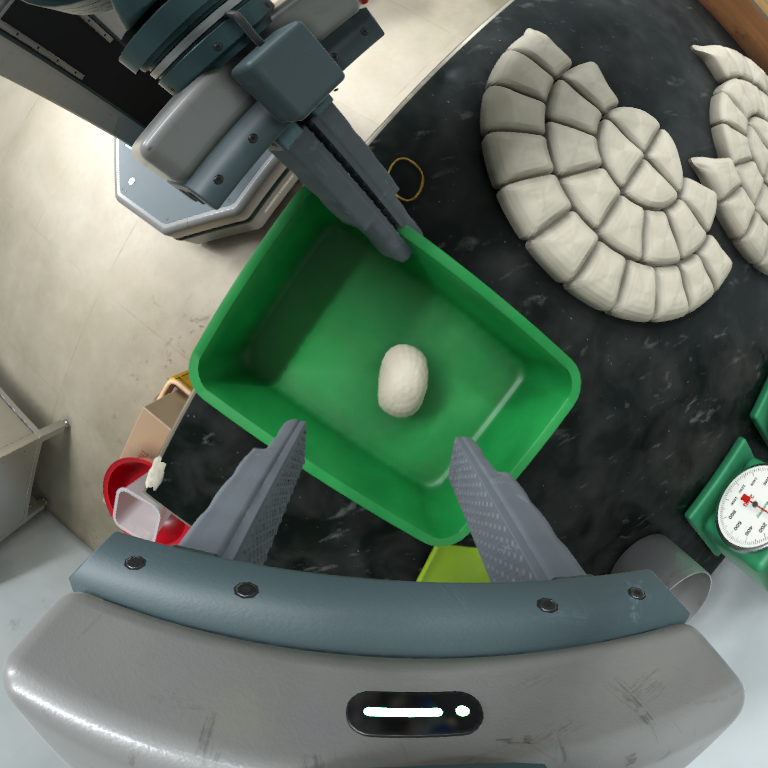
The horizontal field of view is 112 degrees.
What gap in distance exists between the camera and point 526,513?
0.410 ft

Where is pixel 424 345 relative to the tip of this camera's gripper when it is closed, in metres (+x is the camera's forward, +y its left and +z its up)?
(0.128, -0.037, 0.068)

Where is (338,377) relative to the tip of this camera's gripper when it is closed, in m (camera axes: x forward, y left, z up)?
(0.131, 0.036, 0.041)

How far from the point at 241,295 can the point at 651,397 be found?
0.405m

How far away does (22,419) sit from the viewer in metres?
1.042

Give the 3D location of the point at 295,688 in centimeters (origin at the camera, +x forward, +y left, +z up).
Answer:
(4.3, 1.2, -4.3)

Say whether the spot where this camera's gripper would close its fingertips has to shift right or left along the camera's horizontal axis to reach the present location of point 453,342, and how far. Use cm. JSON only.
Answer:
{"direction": "right", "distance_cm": 6.2}

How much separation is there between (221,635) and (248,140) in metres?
0.177

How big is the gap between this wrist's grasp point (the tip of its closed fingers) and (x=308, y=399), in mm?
150

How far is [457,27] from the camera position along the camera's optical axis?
995mm

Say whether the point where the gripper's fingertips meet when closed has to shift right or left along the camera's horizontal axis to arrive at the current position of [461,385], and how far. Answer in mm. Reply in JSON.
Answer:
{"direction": "right", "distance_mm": 71}

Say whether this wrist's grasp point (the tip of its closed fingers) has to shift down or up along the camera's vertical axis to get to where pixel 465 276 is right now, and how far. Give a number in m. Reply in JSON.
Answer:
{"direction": "up", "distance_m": 0.107}

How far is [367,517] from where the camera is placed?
1.214 ft

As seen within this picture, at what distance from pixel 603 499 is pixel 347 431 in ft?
0.955

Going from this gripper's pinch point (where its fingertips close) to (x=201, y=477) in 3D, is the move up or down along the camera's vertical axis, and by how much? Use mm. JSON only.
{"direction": "down", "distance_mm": 58}

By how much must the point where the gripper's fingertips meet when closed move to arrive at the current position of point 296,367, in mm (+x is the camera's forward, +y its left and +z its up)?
(128, 73, 49)

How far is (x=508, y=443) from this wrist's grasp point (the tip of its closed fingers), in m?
0.146

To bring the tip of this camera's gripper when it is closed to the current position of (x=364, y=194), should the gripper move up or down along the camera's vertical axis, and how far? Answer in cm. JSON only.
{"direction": "up", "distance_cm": 14.5}

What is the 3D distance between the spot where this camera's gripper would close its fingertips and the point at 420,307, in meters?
0.160

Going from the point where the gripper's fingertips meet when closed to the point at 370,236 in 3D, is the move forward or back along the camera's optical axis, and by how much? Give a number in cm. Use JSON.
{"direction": "forward", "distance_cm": 4.3}
